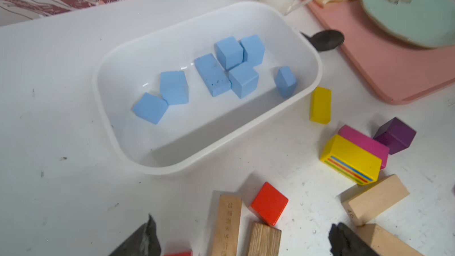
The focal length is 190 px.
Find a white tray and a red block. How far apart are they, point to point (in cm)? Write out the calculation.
White tray: at (160, 149), depth ≈ 23.8 cm
Red block: at (270, 202), depth ≈ 19.5 cm
Difference across the image ≈ 13.7 cm
Depth difference = 23.8 − 19.5 = 4.3 cm
Distance = √(difference across the image² + depth difference²) = √(13.7² + 4.3²) = 14.4 cm
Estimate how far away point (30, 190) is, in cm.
21.0
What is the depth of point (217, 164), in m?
0.237
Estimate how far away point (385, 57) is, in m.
0.334
